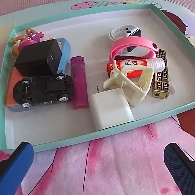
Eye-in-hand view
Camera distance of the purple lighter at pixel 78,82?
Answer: 199 mm
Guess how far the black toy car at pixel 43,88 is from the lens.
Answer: 174 mm
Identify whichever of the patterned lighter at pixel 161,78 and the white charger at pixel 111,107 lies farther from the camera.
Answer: the patterned lighter
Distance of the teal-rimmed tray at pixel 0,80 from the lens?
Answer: 187 mm
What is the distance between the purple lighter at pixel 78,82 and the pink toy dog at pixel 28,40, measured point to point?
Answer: 108 mm
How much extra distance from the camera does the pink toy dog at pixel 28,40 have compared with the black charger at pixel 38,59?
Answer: 46 mm
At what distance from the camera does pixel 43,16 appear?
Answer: 314 mm
